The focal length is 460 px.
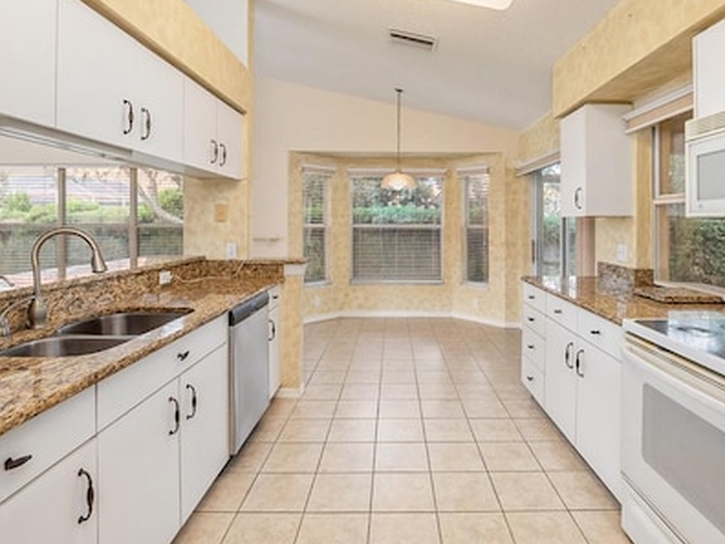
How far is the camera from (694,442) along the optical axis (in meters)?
1.47

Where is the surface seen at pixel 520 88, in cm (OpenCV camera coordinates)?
(142, -164, 392)

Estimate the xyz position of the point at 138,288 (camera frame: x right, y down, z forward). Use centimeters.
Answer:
(-128, 8, 278)

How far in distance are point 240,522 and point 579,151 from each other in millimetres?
2853

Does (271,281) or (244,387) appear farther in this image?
(271,281)

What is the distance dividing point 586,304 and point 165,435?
193 centimetres

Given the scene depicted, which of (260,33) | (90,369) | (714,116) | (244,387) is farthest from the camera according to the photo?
(260,33)

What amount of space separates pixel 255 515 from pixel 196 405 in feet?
1.86

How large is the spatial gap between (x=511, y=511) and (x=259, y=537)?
1.09 meters

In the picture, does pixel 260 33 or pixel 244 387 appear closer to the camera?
pixel 244 387

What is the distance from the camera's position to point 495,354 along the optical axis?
459cm

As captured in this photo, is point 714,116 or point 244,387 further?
point 244,387

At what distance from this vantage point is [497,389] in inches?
144

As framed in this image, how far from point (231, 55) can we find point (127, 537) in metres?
2.91

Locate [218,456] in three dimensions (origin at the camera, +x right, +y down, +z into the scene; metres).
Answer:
(-0.68, 0.87, 2.35)

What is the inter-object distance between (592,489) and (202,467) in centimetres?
182

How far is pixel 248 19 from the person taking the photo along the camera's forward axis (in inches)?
135

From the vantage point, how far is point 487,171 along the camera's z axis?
18.9ft

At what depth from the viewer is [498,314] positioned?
5738 mm

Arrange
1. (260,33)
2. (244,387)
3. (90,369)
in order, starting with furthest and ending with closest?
(260,33) > (244,387) > (90,369)

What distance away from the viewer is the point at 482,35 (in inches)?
118

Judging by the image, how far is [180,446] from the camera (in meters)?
1.93

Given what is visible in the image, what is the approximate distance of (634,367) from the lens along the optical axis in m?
1.80
